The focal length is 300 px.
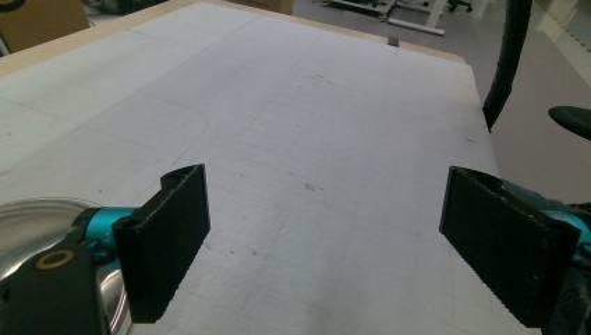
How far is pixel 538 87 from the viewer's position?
6.847 feet

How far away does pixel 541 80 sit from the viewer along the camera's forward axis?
2.194 m

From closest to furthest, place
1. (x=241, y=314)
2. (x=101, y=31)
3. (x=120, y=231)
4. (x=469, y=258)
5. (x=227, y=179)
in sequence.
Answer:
(x=120, y=231)
(x=469, y=258)
(x=241, y=314)
(x=227, y=179)
(x=101, y=31)

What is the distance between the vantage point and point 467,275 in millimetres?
206

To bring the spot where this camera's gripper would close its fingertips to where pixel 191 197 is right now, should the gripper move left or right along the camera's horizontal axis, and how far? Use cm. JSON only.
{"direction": "left", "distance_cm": 3.9}

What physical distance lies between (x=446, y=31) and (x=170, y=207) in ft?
11.003

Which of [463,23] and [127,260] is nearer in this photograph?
[127,260]

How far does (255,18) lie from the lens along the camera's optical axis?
0.542 meters

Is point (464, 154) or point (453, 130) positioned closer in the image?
point (464, 154)

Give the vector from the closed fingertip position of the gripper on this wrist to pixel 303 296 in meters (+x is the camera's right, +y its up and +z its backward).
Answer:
(-0.005, -0.070, -0.069)

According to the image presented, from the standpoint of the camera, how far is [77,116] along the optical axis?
0.283 metres

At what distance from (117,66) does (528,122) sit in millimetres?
2035

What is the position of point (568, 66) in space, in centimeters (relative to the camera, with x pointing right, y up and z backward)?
(225.2, 83.8, -248.6)

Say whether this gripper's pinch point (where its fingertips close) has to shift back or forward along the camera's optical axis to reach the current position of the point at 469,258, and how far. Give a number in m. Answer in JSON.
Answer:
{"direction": "back", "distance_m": 0.025}

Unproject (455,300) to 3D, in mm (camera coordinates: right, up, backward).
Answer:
(102, -85, -192)

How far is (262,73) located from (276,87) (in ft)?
0.123

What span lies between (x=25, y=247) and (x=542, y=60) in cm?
336.6

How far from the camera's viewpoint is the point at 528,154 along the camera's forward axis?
1450mm

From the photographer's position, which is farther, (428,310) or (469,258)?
(428,310)

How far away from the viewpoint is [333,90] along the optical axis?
37.9cm

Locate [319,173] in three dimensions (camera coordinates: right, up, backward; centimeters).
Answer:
(2.1, -0.5, -26.4)

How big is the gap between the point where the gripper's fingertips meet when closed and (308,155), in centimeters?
16.7

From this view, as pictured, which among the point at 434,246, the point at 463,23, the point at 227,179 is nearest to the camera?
the point at 434,246

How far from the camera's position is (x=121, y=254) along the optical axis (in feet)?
0.206

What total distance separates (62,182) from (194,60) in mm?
231

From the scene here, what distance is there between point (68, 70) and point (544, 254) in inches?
17.19

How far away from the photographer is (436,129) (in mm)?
341
